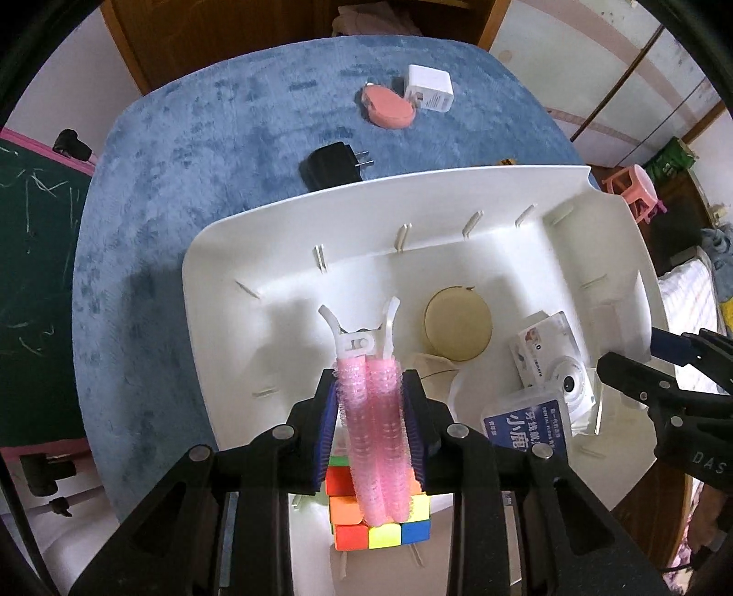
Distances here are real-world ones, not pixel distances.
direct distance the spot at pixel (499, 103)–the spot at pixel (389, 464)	40 cm
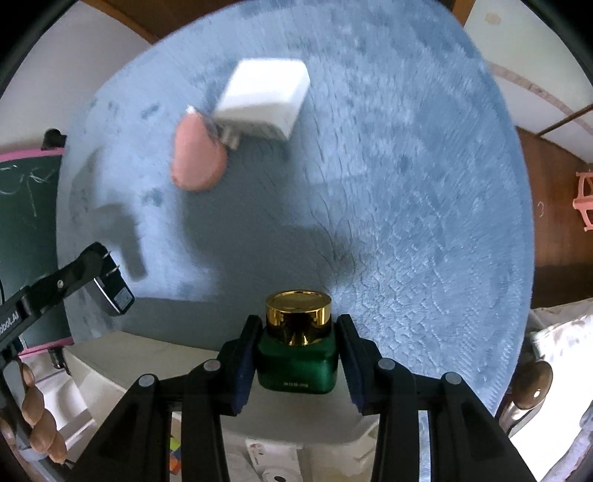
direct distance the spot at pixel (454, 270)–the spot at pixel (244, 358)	14 cm
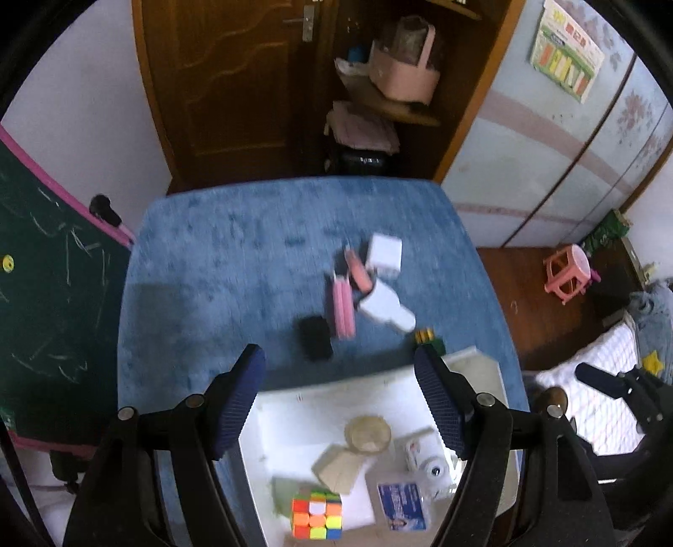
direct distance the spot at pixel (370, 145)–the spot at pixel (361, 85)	26 cm
